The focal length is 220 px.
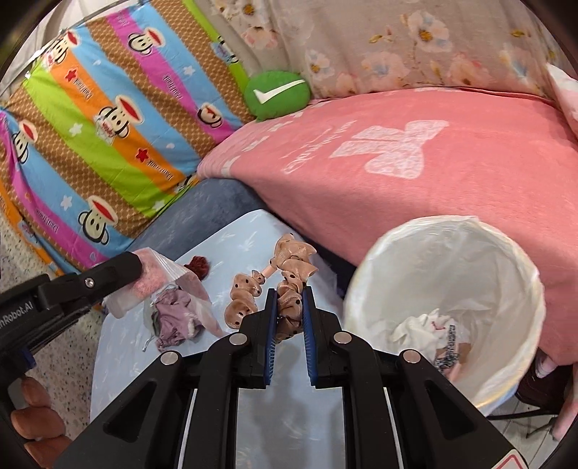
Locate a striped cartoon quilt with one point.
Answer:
[108,126]

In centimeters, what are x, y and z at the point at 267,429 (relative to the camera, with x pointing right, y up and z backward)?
(-2.5, -20.6, -18.2)

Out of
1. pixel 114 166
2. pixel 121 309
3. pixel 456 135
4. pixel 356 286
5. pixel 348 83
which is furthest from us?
pixel 348 83

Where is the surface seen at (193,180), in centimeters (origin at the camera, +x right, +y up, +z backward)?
(-48.9, 31.6, -102.1)

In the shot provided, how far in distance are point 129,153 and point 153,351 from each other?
83.3cm

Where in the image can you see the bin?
[506,260]

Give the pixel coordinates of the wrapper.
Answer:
[155,289]

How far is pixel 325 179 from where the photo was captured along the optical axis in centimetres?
41.4

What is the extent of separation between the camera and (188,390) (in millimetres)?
60

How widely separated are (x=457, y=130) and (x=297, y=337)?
506mm

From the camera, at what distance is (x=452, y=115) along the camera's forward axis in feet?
1.242

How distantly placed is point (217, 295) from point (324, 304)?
0.645 feet

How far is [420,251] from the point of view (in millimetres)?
292

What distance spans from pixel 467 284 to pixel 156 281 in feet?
1.351

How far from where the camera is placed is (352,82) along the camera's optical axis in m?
0.816

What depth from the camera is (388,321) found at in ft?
1.124

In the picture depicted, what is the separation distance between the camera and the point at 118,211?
0.774 meters

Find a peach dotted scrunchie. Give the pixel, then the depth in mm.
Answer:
(289, 267), 128 mm

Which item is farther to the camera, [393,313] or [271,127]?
[271,127]

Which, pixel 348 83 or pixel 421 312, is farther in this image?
pixel 348 83

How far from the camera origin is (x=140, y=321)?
421 millimetres
